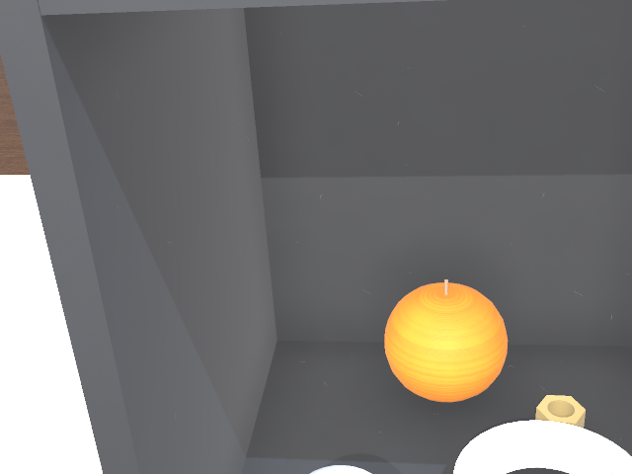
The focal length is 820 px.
- depth of pixel (31, 213): 875 mm.
- farther target (the nut near (561, 410), pixel (170, 346)): The nut near (561, 410).
- pixel (625, 75) distance from lens: 491 mm.
- camera depth of pixel (601, 269): 554 mm.
- pixel (526, 153) depth from viewpoint: 521 mm.
- pixel (538, 276) depth value: 562 mm.
- camera-to-pixel (450, 156) distance: 528 mm.
